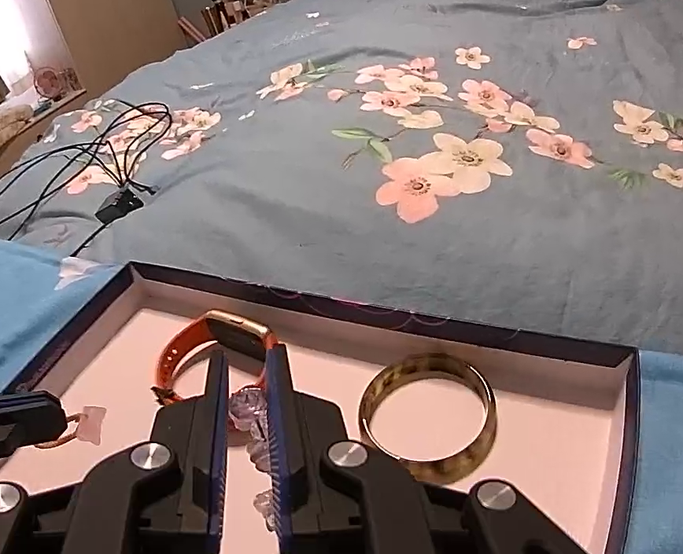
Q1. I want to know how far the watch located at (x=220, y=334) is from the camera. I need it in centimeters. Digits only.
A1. 25.4

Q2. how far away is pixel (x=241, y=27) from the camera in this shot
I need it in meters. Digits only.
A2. 1.335

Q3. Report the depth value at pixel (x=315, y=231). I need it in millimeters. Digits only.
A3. 440

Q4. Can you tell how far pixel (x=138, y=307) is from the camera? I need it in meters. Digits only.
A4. 0.303

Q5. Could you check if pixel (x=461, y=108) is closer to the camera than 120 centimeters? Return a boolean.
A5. true

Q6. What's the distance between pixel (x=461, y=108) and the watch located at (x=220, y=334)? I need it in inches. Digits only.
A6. 17.9

